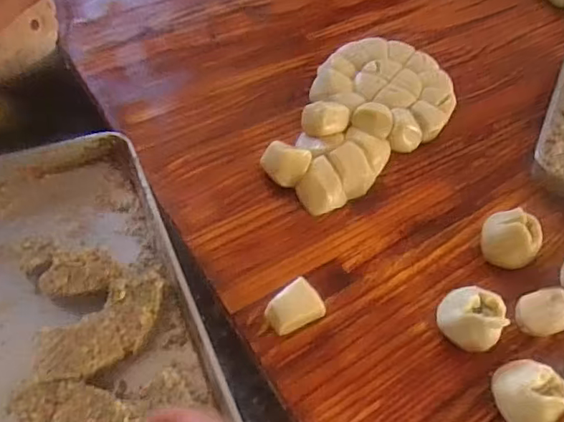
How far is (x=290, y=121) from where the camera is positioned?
0.823 m

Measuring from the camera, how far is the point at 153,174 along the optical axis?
0.729 metres

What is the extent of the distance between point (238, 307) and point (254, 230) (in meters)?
0.115

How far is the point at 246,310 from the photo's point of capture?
2.081 ft

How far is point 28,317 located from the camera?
2.074 feet

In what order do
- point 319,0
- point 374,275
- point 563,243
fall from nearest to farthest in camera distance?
1. point 374,275
2. point 563,243
3. point 319,0

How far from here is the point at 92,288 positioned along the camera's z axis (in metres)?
0.613

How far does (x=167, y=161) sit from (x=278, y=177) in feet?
0.538

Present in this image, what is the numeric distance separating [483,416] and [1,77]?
81.7 centimetres

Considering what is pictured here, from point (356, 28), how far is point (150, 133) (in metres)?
0.470

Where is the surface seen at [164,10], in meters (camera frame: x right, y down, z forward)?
(-0.215, -0.368, 0.945)

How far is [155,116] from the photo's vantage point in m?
0.801

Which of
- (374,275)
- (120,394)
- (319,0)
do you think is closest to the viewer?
(120,394)

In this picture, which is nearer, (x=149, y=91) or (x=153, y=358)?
(x=153, y=358)

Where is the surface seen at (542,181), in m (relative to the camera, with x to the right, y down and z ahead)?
(0.393, -0.045, 0.801)

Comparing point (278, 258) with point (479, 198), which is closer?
point (278, 258)

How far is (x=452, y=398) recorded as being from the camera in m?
0.614

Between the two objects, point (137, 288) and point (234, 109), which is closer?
point (137, 288)

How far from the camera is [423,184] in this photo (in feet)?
2.614

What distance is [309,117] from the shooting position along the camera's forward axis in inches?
30.99

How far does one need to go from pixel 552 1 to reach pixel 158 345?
3.613 feet

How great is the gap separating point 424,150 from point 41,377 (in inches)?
24.69

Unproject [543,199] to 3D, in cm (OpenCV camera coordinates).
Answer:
(39.3, -1.7, 79.7)
